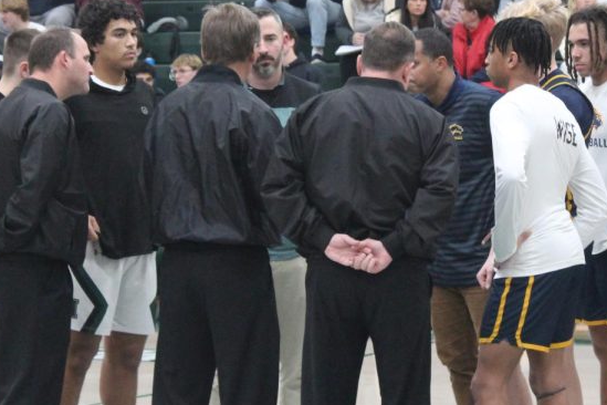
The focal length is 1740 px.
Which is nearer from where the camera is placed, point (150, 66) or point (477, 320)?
point (477, 320)

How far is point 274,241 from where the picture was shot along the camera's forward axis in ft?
19.7

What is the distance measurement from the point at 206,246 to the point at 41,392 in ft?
2.50

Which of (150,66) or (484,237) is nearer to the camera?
(484,237)

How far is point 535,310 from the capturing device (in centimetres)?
595

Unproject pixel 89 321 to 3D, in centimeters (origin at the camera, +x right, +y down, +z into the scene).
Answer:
(-81, 45, 661)

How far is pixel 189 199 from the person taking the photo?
597 cm

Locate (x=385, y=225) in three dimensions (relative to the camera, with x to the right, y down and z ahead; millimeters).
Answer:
(266, 73, 5653)

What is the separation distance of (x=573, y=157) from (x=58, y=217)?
180 centimetres

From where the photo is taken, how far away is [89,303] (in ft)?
21.8

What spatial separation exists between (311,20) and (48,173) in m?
10.1

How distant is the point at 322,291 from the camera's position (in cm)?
570

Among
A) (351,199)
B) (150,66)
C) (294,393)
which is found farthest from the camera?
(150,66)

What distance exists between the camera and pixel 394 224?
223 inches

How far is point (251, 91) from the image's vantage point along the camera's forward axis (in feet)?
22.1

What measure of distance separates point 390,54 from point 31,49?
4.47 ft

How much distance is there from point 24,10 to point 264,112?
687 cm

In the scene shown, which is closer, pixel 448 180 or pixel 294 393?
pixel 448 180

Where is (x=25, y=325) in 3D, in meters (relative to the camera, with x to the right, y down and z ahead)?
(-0.95, 0.42, 5.98)

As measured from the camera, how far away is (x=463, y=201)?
6.47 meters

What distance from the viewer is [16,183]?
6.05 m

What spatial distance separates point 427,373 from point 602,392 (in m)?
1.38

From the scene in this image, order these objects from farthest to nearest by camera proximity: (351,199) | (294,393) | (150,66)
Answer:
(150,66) > (294,393) > (351,199)
